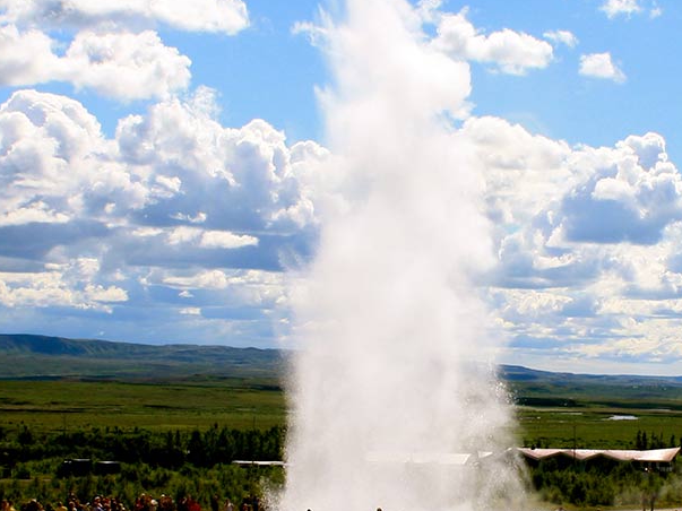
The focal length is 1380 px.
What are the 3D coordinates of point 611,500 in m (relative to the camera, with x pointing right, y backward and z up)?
(12.48, -62.35, -11.34)

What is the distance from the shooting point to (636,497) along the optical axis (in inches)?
2494

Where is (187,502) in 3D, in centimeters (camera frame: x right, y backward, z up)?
(-514, -4699, -840)

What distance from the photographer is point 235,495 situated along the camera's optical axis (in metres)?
57.7

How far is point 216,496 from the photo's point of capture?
55332 millimetres

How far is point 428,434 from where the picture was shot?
168ft

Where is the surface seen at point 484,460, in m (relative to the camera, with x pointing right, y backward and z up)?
(5.54, -52.39, -7.92)

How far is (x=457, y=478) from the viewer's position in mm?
50329

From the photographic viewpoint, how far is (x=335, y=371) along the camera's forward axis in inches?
1990

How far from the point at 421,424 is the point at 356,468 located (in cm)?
313

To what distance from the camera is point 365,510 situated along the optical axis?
47.3 meters

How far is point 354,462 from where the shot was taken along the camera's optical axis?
49.5 m

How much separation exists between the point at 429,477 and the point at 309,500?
4.43 m

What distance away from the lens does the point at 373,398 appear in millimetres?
50245
